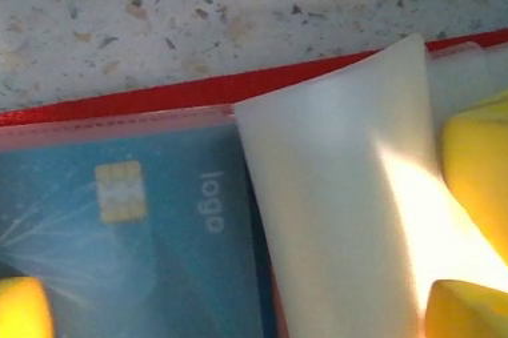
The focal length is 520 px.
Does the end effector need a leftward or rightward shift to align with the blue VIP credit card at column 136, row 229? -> Left.
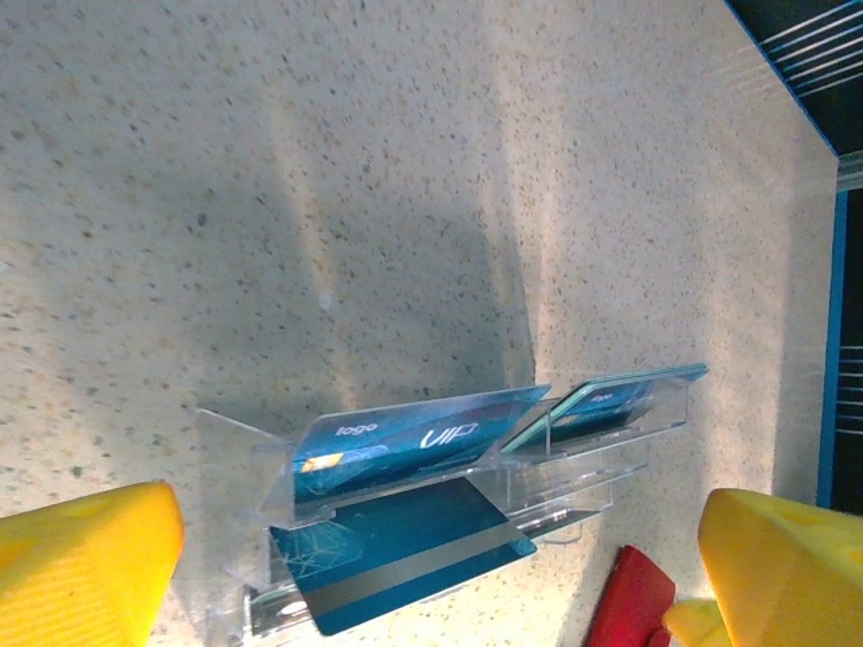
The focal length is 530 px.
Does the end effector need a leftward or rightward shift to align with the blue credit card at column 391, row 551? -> Left.
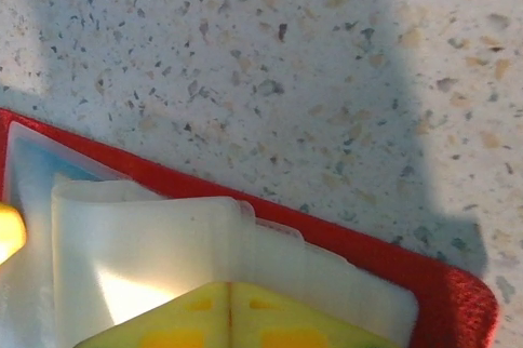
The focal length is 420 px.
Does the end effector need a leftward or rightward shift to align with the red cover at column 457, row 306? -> Right.
